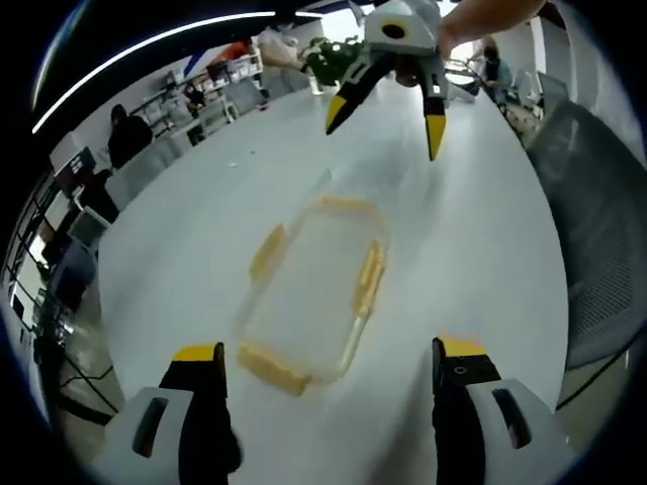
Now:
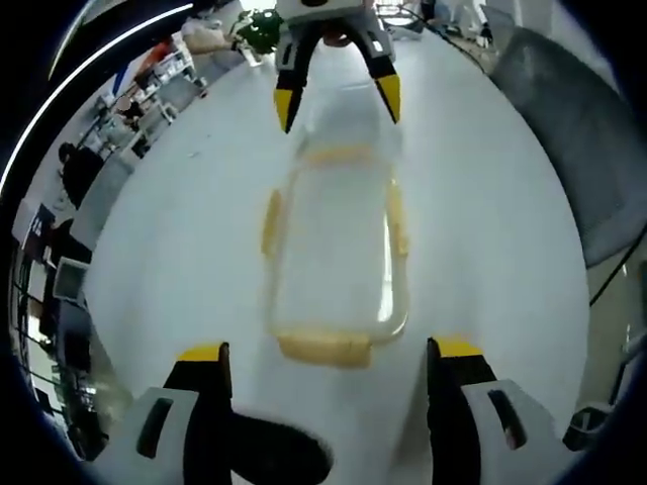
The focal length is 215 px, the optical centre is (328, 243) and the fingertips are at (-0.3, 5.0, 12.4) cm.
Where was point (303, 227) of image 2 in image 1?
[292, 265]
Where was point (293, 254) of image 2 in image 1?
[276, 287]
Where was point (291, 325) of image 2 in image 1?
[255, 344]
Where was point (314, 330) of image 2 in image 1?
[270, 353]
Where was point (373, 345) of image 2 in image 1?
[311, 381]
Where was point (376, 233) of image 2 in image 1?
[347, 289]
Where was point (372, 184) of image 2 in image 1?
[363, 243]
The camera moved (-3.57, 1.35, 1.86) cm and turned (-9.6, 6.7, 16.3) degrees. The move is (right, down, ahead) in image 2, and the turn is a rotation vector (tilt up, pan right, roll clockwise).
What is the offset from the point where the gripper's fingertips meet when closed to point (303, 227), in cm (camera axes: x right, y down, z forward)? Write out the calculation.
Same point in image 1: (292, 265)
Lens distortion: small
Corrected for the turn = (292, 265) rotated by (9.6, -6.7, -16.3) degrees = (269, 242)
Shift in x = 269 - 303 = -34 px
Pixels from centre = 269 - 328 = -59 px
Depth = (focal length * move right - pixels from centre * move ahead) / shift = (215 * (-3.57) - (-59) * 1.86) / (-34) = (-767.55 - (-109.74)) / (-34) = -657.81 / (-34) = 19.3 cm
Right of the camera = (x - centre x) * depth / focal length = (303 - 328) * 19.3 / 215 = -2.2 cm
Down from the camera = (y - centre y) * depth / focal length = (227 - 243) * 19.3 / 215 = -1.4 cm
Offset = (right, down, depth) - fingertips = (-2.2, -1.4, 19.3) - (-0.3, 5.0, 12.4) = (-1.9, -6.4, 6.9) cm
Would closing now pinch that exact spot? no
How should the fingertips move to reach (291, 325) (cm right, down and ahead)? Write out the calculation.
Same point in image 1: (255, 344)
Lens distortion: too large to triangulate
Depth by eye ≈ 15.5 cm
Right of the camera ≈ -2.9 cm
Down from the camera ≈ 6.3 cm
Offset = (right, down, depth) - fingertips = (-2.9, 6.3, 15.5) - (-0.3, 5.0, 12.4) = (-2.6, 1.3, 3.1) cm
Would closing now pinch that exact spot? no
